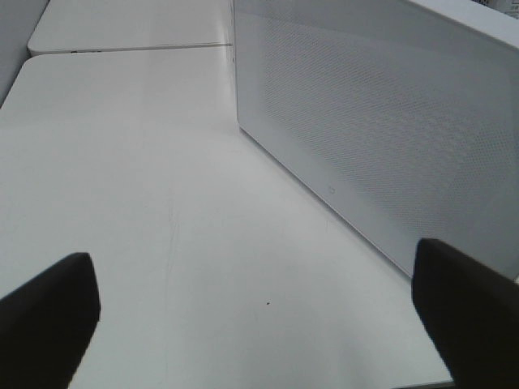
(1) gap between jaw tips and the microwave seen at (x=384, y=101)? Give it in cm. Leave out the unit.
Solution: 23
